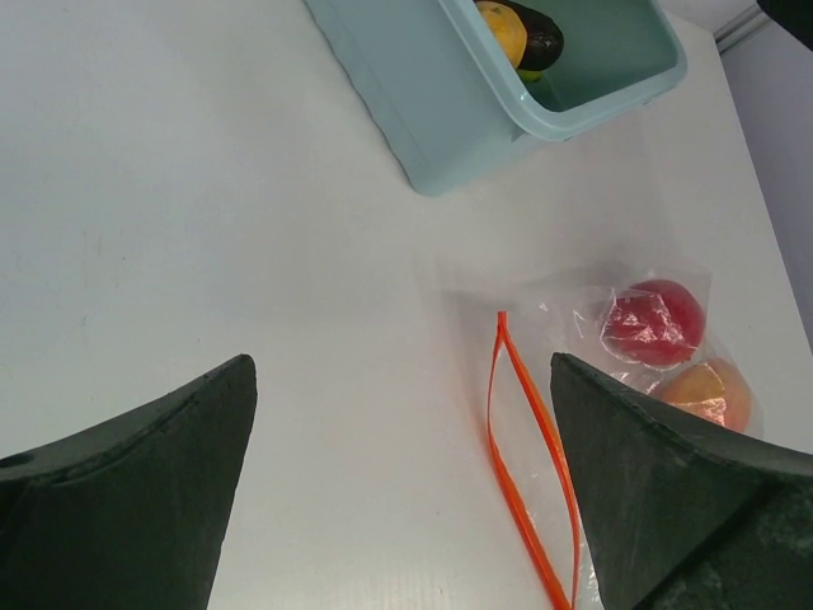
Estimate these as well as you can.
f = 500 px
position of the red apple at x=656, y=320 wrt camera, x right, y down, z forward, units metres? (0.208, 0.013, 0.416)
